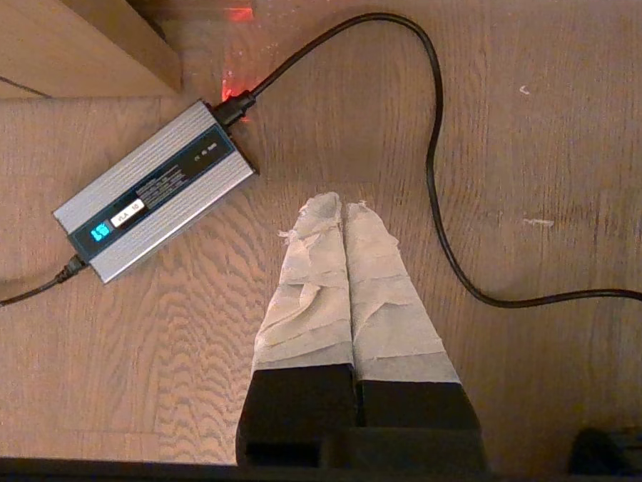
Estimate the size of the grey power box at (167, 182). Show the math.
Real size ~ 21.2 cm
Opposite edges: (77, 251), (229, 136)
Size in the image = sqrt((229 - 77)**2 + (251 - 136)**2) = 191 px
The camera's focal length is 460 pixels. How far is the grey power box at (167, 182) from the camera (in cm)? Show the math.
Depth = focal length * real size / size in the image = 460 * 21.2 / 191 = 51.1 cm
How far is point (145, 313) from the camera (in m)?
0.574
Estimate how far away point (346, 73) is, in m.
0.545
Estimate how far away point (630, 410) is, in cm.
56.3
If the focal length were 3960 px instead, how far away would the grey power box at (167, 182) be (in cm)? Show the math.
Depth = focal length * real size / size in the image = 3960 * 21.2 / 191 = 439.5 cm
